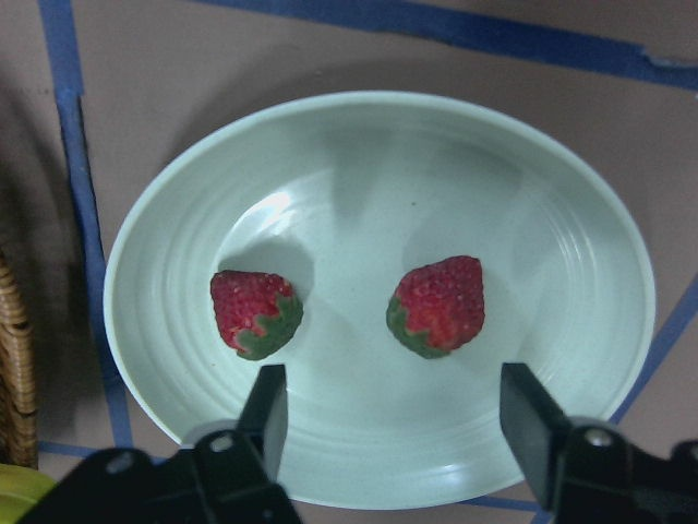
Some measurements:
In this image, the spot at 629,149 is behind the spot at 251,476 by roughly 8cm.
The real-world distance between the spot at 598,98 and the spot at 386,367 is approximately 13cm.
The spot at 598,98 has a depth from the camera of 16cm.
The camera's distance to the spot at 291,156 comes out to 16cm.
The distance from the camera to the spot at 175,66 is 16cm.
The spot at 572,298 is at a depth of 19cm.
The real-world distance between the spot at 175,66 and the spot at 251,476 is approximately 12cm.
